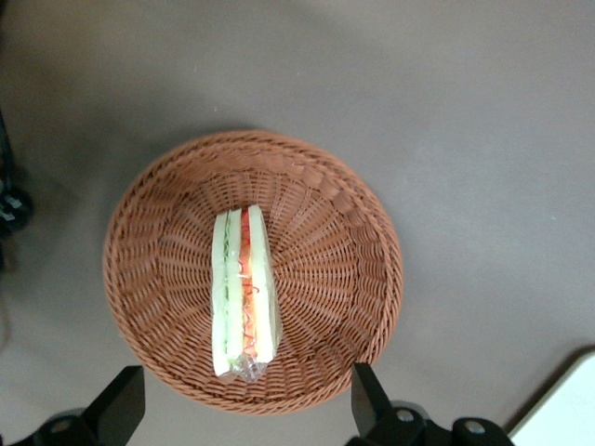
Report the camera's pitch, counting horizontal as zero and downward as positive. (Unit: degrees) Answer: 78
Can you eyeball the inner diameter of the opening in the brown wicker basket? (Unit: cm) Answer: 27.6
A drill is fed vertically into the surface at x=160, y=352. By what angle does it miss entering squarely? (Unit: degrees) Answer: 56
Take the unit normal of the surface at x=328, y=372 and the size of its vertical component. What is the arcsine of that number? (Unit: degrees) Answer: 30
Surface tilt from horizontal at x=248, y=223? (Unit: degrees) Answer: 44
